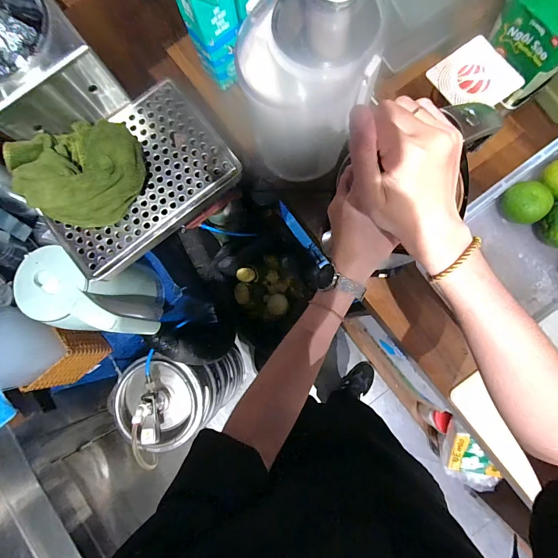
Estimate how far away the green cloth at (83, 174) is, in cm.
37.0
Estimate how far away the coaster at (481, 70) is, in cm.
47.3
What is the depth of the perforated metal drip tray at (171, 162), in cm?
40.6
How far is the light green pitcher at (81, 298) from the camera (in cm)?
64.5
